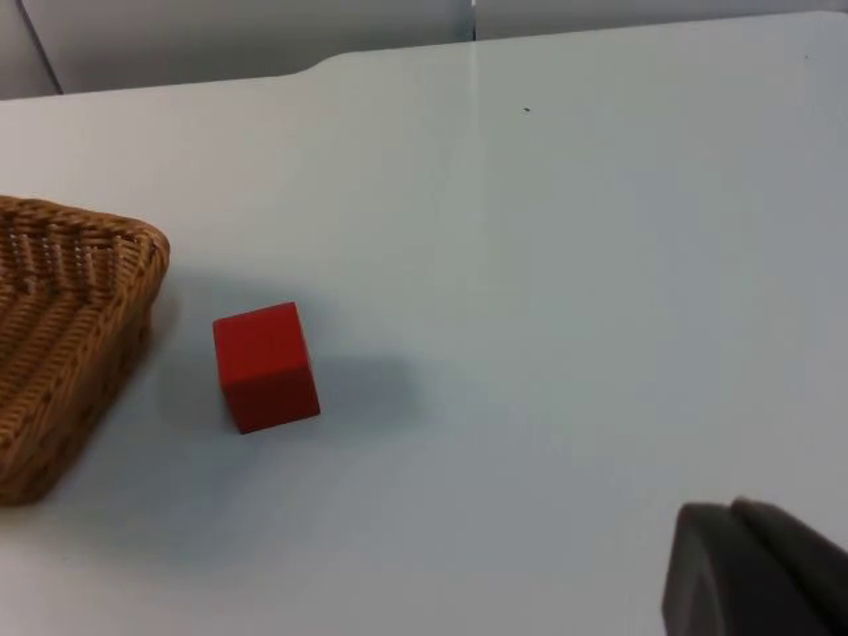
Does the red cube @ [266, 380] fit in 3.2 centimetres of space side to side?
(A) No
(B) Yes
(A)
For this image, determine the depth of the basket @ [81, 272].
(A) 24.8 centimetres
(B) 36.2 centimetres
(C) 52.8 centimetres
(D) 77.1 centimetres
(C)
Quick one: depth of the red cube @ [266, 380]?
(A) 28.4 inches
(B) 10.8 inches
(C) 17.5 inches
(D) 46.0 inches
(C)
